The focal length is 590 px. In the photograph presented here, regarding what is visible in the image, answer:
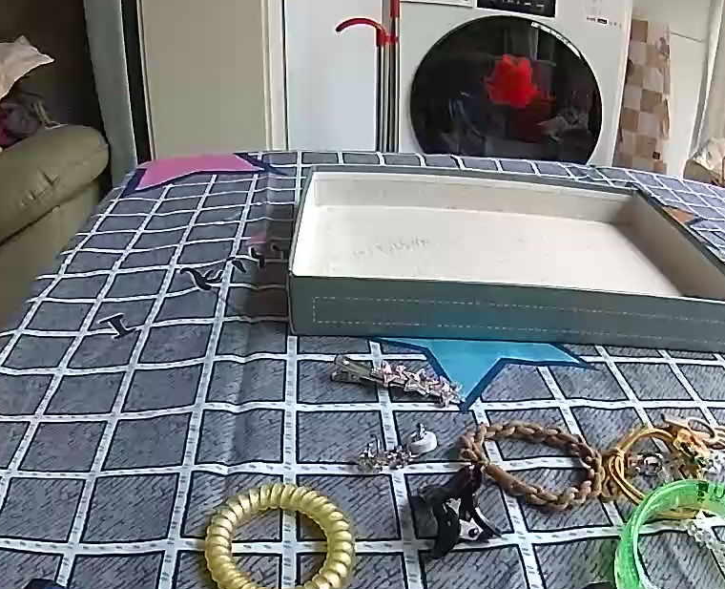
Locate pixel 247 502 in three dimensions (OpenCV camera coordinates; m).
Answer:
(-0.042, 0.076, 0.205)

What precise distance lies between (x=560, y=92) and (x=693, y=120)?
50.8 centimetres

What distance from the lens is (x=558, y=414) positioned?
263 mm

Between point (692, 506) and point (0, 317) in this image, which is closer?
point (692, 506)

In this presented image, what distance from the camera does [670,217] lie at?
43.5 cm

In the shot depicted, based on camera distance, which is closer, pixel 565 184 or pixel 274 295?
pixel 274 295

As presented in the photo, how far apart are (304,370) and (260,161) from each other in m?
0.387

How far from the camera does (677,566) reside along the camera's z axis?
184 mm

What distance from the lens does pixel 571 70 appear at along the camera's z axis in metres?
1.361

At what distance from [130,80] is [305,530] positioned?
1185 mm

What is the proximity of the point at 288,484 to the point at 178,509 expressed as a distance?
0.044 metres

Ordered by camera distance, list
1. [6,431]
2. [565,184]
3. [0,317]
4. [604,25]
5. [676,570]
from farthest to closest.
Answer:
[604,25] → [0,317] → [565,184] → [6,431] → [676,570]

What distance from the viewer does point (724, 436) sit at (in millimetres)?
248

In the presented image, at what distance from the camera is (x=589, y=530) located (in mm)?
201

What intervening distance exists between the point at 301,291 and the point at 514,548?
0.545 ft

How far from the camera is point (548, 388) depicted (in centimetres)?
28.1

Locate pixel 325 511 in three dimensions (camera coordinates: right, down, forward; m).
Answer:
(-0.013, 0.077, 0.200)

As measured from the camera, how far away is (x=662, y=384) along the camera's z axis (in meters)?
0.290

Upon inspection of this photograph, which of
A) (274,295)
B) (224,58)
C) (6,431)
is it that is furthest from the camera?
(224,58)

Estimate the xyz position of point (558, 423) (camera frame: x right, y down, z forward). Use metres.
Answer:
(0.091, 0.056, 0.257)

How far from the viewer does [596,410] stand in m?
0.267

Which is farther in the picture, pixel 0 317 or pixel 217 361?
pixel 0 317

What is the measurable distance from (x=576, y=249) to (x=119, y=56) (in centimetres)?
105.9
